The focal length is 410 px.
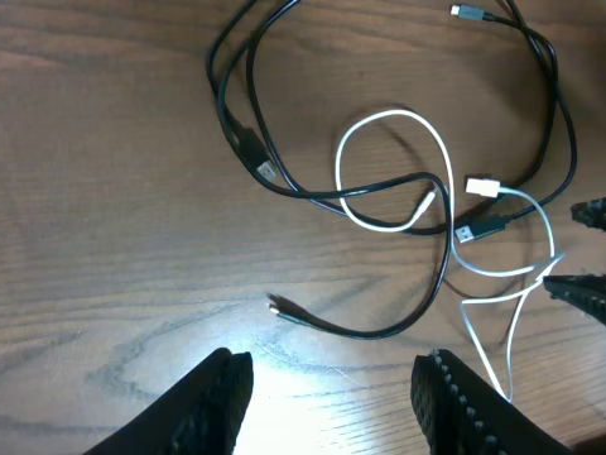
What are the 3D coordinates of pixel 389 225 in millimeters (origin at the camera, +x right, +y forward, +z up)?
(70, 329, 2)

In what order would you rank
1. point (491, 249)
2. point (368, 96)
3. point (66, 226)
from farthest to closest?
point (491, 249)
point (368, 96)
point (66, 226)

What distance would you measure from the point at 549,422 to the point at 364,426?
7.17 inches

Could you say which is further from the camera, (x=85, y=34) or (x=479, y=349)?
(x=479, y=349)

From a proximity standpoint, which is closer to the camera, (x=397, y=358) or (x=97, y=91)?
(x=97, y=91)

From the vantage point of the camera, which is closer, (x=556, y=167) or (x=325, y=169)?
(x=325, y=169)

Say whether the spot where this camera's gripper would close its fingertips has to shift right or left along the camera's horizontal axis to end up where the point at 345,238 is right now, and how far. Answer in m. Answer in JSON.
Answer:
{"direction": "right", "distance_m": 0.027}

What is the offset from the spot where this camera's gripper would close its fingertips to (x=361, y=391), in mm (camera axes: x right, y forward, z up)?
(41, 231, -98)

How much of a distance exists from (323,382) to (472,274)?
15.4 centimetres

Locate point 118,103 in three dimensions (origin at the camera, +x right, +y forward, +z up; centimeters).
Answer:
(-12.7, 29.2, 8.6)

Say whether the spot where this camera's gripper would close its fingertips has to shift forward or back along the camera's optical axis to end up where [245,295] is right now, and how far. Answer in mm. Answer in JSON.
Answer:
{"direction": "forward", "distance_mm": 214}

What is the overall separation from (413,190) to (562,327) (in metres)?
0.20

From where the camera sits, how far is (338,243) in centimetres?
32.2

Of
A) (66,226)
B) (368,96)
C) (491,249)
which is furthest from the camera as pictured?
(491,249)

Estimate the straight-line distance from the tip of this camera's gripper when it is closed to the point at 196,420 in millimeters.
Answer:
37

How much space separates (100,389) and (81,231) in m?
0.11

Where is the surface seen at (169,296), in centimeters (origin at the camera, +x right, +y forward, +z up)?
(-9.4, 30.0, -4.9)

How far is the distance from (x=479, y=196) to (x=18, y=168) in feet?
1.13

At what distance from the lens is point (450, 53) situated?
338mm

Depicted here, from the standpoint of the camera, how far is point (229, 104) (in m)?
0.31

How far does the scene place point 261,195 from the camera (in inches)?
12.24

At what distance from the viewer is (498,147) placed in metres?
0.35

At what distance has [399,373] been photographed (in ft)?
1.09

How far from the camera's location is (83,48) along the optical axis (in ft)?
0.95

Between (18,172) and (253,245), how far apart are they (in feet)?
0.53

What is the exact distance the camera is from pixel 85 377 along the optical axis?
0.29 metres

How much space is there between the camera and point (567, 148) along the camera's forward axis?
36.0 cm
